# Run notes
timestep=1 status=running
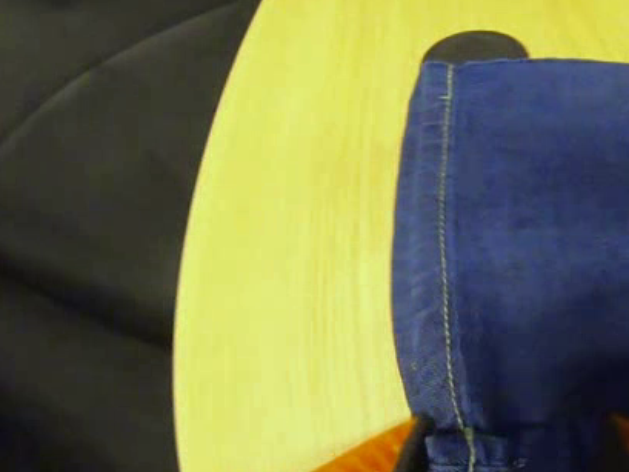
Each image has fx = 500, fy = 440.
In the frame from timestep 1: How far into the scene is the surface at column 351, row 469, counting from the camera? 118 mm from the camera.
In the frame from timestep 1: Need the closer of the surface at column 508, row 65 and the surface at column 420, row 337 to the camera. The surface at column 420, row 337, I think.
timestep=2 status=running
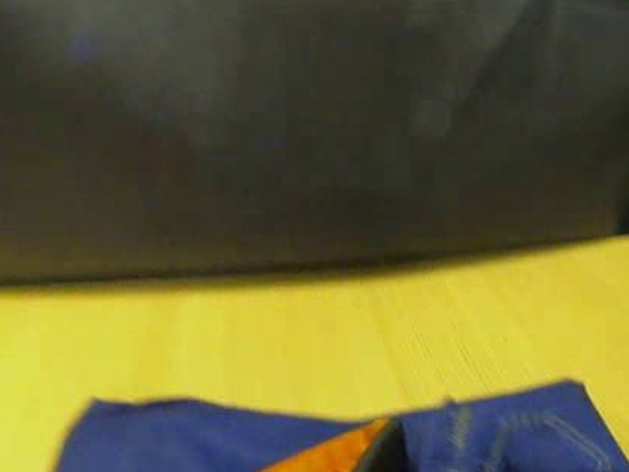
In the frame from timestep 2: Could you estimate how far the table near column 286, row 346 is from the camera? 412 mm or so.
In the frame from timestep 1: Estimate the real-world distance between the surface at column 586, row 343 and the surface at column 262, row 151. roughly 186 mm
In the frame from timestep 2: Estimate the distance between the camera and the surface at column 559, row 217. I'd estimate 501 mm.
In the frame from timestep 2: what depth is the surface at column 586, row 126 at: Approximately 436 mm.
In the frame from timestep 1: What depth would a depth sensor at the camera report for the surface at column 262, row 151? Approximately 255 mm.
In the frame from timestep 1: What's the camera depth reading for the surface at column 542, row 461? Maybe 129 mm.
